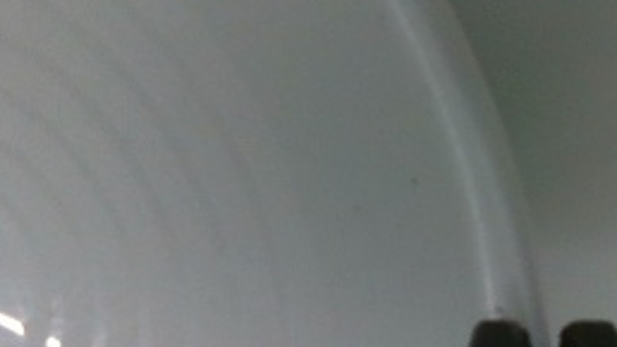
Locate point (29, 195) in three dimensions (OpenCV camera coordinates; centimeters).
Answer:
(-3.5, 0.3, 14.5)

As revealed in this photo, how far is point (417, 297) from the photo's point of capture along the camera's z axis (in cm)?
12.7

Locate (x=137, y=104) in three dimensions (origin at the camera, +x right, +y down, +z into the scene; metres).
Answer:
(-0.020, -0.008, 0.134)

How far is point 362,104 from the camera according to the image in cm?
12.4

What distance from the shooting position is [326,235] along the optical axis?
129 millimetres

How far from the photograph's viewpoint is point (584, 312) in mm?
214

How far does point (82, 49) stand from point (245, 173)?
0.082 ft

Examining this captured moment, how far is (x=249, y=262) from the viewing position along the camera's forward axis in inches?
5.25

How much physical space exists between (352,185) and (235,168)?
0.015 m

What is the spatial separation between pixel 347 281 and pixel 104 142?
0.114 feet

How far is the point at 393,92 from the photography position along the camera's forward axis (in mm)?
123

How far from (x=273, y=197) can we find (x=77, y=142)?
0.088ft

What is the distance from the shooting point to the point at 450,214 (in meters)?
0.124

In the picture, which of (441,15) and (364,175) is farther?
(441,15)

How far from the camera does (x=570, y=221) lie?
0.700 ft

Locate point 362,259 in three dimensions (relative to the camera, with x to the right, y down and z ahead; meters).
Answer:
(0.006, 0.010, 0.128)

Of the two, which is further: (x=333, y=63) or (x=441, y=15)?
(x=441, y=15)

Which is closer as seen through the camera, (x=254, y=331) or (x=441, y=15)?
(x=254, y=331)

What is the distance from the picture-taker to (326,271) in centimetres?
13.0
